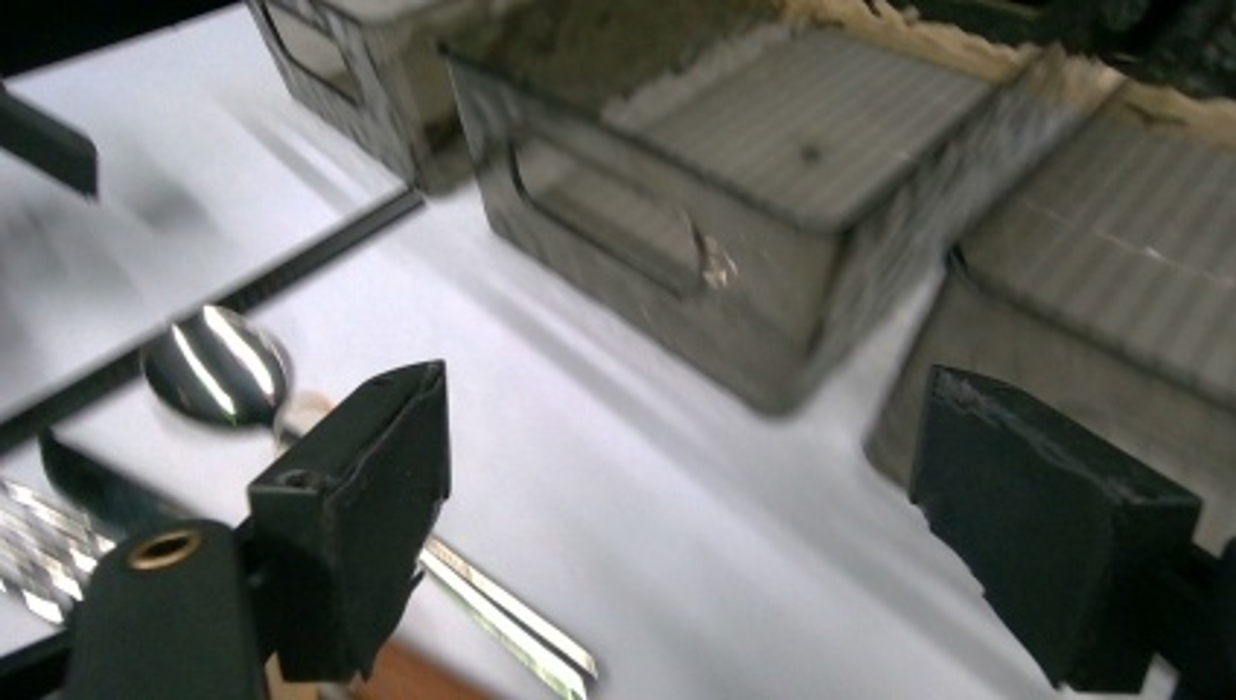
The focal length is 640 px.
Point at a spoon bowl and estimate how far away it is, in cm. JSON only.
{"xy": [220, 363], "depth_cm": 20.4}
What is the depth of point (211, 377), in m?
0.202
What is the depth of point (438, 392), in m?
0.088
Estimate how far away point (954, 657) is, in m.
0.152
